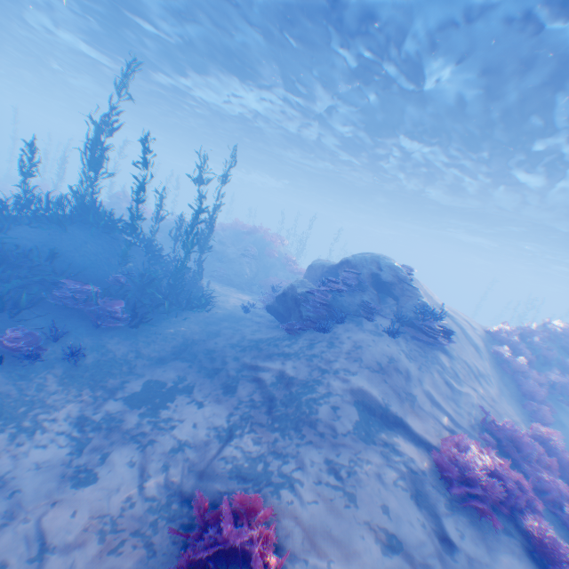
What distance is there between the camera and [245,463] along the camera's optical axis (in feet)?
18.8

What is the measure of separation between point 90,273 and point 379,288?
1099cm

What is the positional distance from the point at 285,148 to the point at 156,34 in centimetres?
1436

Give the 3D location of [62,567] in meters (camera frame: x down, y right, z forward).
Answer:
(4.00, -3.13, 4.02)

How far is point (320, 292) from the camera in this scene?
1015cm

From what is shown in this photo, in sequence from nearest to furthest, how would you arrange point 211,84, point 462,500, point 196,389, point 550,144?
1. point 462,500
2. point 196,389
3. point 550,144
4. point 211,84

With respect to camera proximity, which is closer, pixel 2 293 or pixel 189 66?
pixel 2 293

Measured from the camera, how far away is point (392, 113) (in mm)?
16000

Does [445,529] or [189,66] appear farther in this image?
[189,66]

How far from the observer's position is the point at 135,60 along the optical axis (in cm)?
1099

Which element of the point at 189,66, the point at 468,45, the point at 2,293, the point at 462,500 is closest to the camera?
the point at 462,500

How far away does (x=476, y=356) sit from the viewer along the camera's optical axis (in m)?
10.6

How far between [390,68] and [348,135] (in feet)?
27.1

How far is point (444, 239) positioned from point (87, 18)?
2017 inches

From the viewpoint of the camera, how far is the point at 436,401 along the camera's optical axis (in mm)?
7969

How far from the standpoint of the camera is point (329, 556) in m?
4.38

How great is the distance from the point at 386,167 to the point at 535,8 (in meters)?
16.5

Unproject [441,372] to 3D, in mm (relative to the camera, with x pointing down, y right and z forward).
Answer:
(2761, 4947, 8969)

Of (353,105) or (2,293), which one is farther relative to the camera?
(353,105)

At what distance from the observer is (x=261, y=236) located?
2348cm

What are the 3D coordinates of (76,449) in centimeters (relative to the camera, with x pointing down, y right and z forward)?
(335, -423, 578)

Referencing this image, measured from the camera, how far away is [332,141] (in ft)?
75.1

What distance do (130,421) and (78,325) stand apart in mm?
4260
